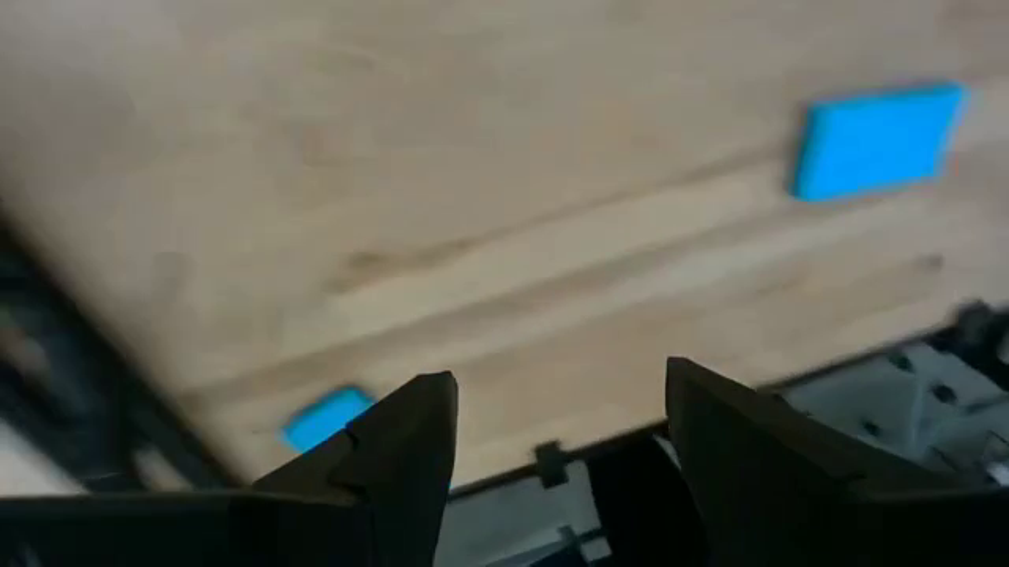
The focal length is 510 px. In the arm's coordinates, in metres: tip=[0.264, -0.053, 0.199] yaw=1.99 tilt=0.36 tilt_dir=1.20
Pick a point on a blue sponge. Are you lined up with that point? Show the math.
Blue sponge: pixel (877, 134)
Spot straight below the gripper: (431, 116)
Offset right in the image ≈ 0.280 m
Offset up in the image ≈ -0.024 m
Image right, in the arm's axes = (cos(yaw), sin(yaw)) = (cos(1.99), sin(1.99)) = (-0.407, 0.913)
Image up, in the arm's axes = (-sin(yaw), cos(yaw)) = (-0.913, -0.407)
Move = offset right × image right + offset up × image up = 0.280 × (-0.407, 0.913) + (-0.024) × (-0.913, -0.407) = (-0.092, 0.265) m
Target = tip + move = (0.264, -0.053) + (-0.092, 0.265) = (0.172, 0.212) m
Length of the move = √((-0.092)² + 0.265²) = 0.281 m
Lined up (within 0.02 m)? 0.281 ≥ 0.02, so no
